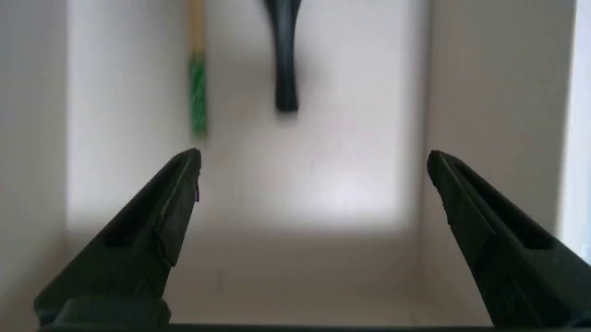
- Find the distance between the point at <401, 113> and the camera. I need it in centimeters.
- 29.7 centimeters
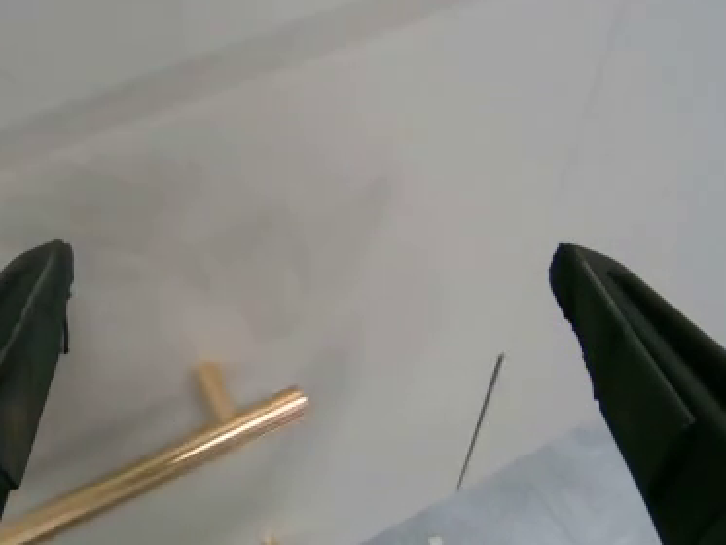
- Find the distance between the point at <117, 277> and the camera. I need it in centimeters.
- 21.3 centimeters
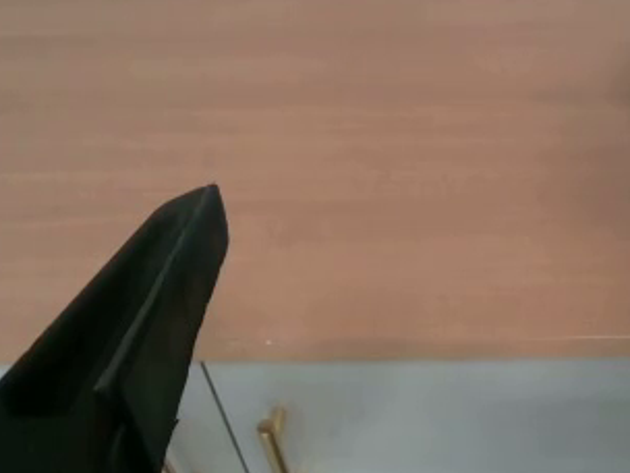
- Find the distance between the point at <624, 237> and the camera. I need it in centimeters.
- 43.8 centimeters
